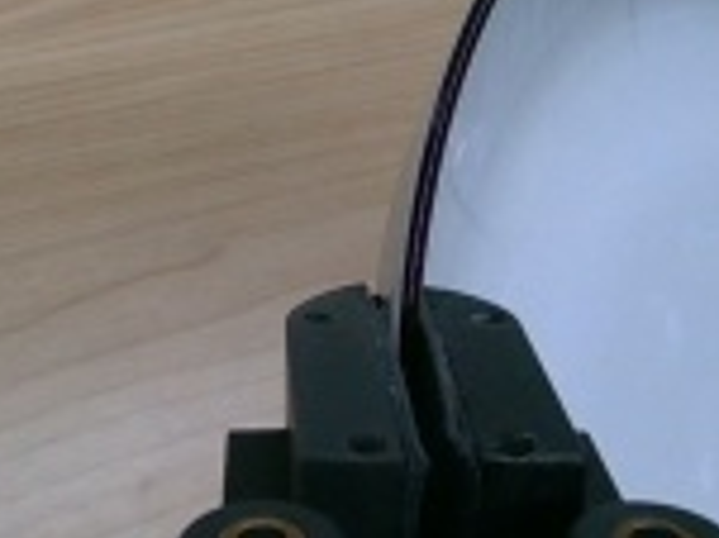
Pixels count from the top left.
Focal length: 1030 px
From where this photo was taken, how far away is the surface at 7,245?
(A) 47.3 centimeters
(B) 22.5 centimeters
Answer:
(B) 22.5 centimeters
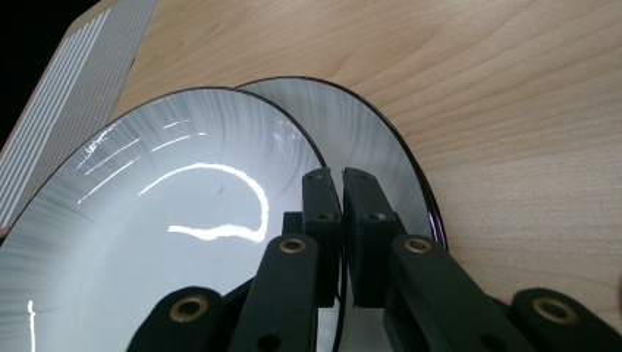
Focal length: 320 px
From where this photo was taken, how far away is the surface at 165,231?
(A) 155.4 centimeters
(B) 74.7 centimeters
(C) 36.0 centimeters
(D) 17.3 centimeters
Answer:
(D) 17.3 centimeters
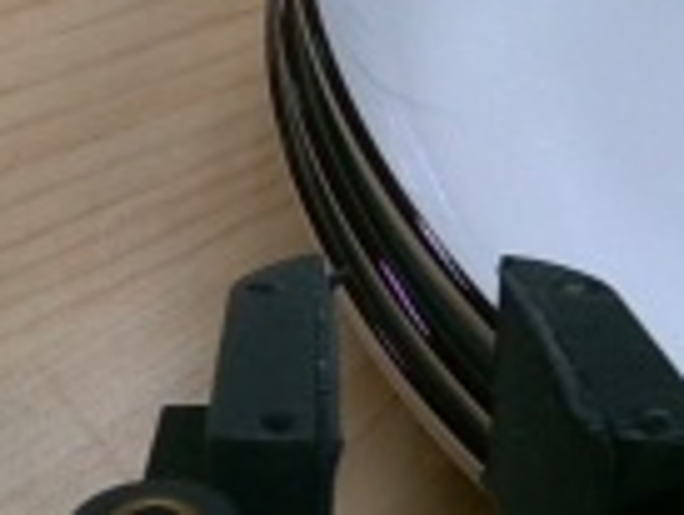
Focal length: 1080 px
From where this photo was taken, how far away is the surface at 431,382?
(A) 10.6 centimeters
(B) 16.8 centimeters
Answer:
(A) 10.6 centimeters
